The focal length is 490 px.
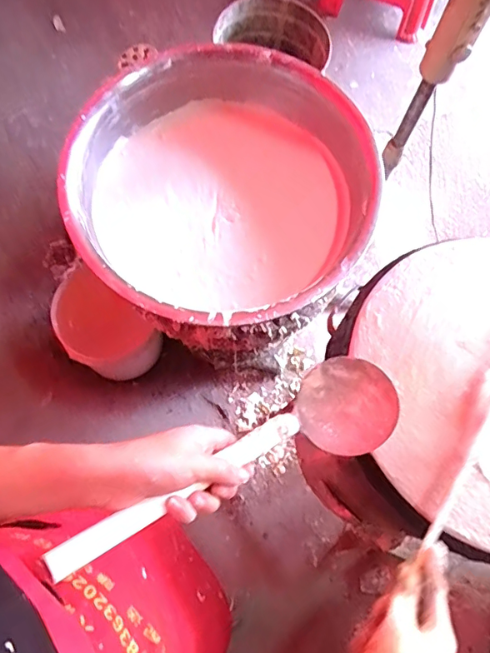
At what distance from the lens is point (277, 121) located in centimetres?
96.6

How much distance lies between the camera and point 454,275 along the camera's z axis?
62.0 centimetres

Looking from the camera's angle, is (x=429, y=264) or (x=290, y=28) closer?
(x=429, y=264)

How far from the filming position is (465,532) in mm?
516

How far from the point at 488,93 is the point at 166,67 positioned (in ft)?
4.97

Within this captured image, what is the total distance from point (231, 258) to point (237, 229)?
6.4 cm

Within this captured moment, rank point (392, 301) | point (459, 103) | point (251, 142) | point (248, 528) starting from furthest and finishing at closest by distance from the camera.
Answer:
point (459, 103), point (248, 528), point (251, 142), point (392, 301)

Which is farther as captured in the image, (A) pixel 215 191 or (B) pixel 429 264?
(A) pixel 215 191

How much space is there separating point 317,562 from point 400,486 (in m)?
0.86

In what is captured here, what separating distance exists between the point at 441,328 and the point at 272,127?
0.58 meters

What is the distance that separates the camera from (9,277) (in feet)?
5.31

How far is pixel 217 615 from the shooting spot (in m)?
0.73

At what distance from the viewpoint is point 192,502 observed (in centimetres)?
37.4

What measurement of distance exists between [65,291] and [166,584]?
88.8 cm

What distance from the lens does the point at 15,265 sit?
5.256ft

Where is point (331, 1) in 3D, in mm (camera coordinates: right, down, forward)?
(350, -1322, 1982)

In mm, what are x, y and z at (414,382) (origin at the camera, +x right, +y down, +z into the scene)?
(196, 65, 565)

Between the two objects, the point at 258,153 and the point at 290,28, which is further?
the point at 290,28

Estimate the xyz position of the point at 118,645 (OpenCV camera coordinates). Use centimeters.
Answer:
(-10.3, 26.0, 39.7)

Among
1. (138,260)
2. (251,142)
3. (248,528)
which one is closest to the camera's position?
(138,260)

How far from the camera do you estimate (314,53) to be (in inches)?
54.26

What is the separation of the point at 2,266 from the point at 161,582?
1.36m

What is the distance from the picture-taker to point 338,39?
2.01 metres
